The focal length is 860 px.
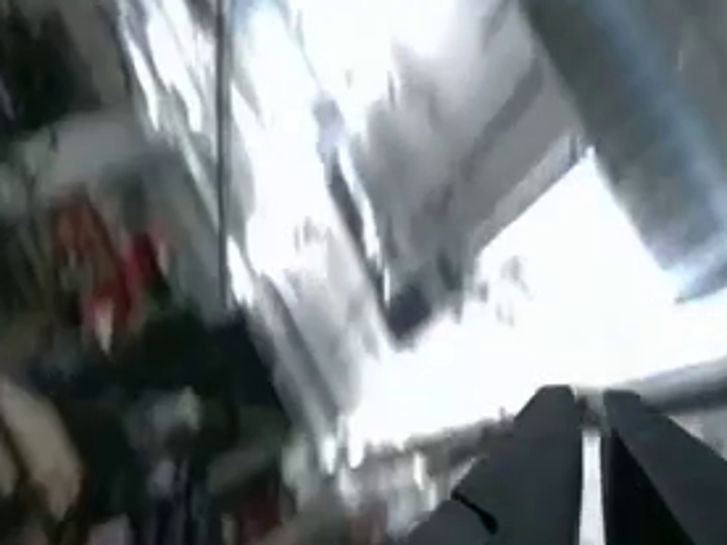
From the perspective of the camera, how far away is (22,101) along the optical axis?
3.824 metres

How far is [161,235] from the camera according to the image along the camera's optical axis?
155.35 inches

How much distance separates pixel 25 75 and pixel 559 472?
4065 mm

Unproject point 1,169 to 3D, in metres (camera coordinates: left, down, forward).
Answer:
(1.458, -0.422, 3.836)

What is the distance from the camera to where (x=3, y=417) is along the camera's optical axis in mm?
1832

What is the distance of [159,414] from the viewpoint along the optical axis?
3910 mm

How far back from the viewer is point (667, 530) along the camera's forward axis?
0.074 meters

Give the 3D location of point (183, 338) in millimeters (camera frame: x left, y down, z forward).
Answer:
(768, 291, 3960)

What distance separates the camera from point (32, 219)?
3.857 m

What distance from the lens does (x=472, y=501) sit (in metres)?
0.073

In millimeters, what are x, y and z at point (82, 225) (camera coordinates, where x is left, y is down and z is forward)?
(1157, -200, 3887)

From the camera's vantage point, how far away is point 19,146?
3840 mm

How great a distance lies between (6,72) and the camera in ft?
12.456
